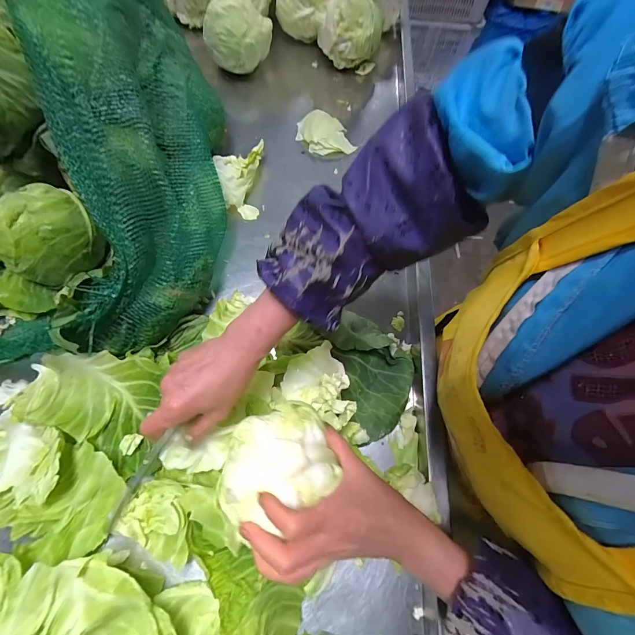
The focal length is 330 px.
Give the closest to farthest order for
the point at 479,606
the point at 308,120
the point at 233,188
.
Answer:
the point at 479,606 < the point at 233,188 < the point at 308,120

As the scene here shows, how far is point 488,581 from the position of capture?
0.233m

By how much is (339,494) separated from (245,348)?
15.1cm

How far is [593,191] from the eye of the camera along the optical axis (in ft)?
0.564

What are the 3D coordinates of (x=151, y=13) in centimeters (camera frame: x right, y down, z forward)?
(-24.2, -44.4, 48.4)

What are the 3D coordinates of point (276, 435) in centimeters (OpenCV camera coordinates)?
(-3.8, 10.9, 30.7)

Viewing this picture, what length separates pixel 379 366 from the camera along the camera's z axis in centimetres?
45.1

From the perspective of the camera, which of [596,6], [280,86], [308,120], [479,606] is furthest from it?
[280,86]

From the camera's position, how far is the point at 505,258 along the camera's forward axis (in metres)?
0.252

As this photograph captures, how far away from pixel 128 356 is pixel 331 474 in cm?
27.9

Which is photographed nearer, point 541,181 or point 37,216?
point 541,181

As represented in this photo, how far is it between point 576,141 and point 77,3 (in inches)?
21.06

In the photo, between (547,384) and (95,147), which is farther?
(95,147)

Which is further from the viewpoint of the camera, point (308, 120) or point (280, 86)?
point (280, 86)

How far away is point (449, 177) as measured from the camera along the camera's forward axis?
21.6 centimetres

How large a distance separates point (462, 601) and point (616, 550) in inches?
5.15

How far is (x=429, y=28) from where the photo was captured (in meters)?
2.068

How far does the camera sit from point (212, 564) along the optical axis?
1.095ft

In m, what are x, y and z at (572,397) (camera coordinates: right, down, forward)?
(0.141, 0.044, 0.183)

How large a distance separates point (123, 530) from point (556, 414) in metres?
0.417

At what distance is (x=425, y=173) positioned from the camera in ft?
0.735

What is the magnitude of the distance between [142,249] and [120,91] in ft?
0.610

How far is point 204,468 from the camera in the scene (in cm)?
35.3
